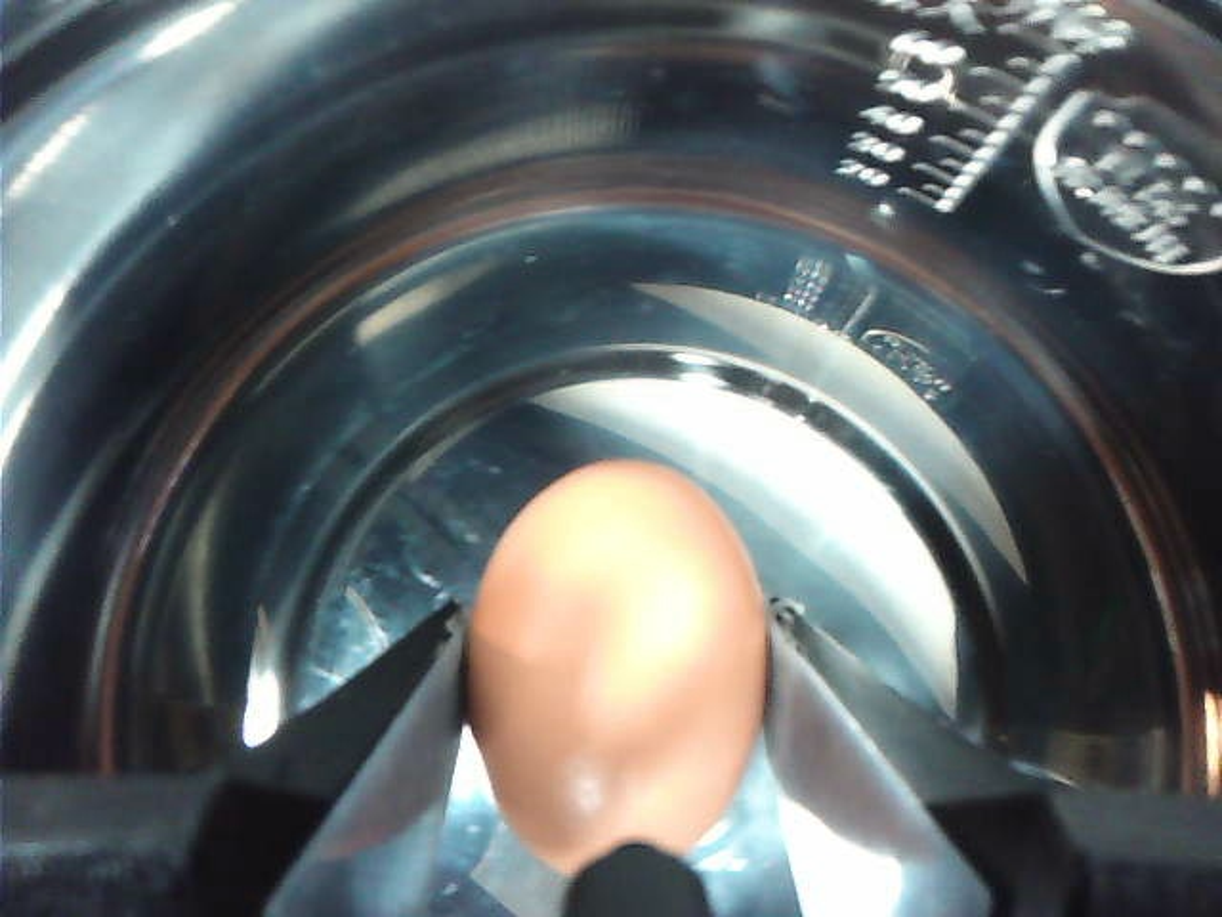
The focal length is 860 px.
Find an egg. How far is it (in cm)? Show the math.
Pixel: (617, 639)
Endpoints: (468, 672), (764, 658)
Span in the image = √((764 - 468)² + (672 - 658)²) = 296 px
Physical span ≈ 4.0 cm
Distance from the camera = focal length · physical span / span in the image = 860 · 4.0 / 296 = 11.6 cm
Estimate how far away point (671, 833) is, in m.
0.107
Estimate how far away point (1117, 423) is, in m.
0.142
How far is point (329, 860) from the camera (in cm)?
7.9
